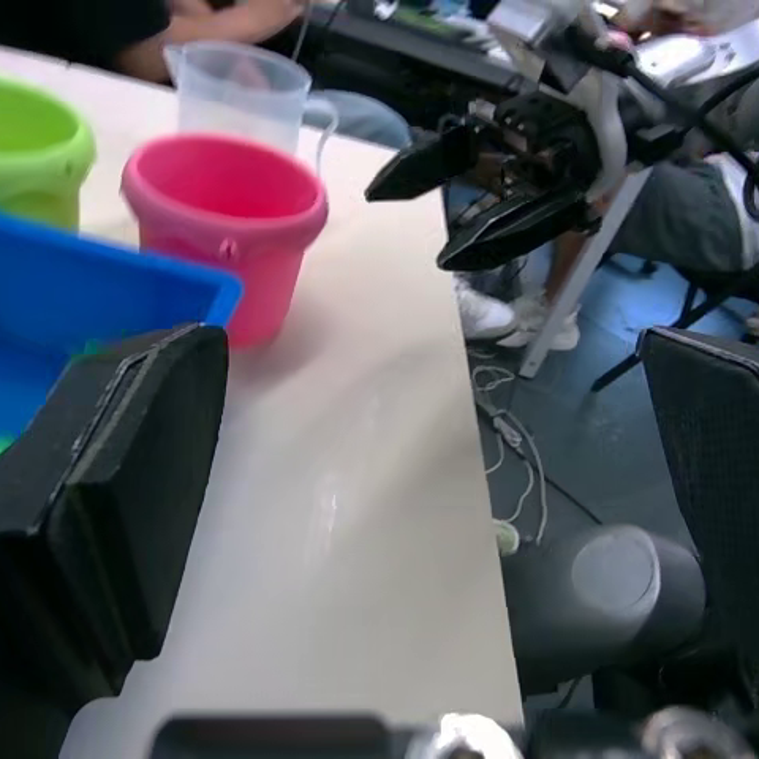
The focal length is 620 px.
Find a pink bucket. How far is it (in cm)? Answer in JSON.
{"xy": [230, 204], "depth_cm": 37.5}
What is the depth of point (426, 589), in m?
0.287
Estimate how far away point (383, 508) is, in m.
0.316
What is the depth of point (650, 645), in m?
0.404
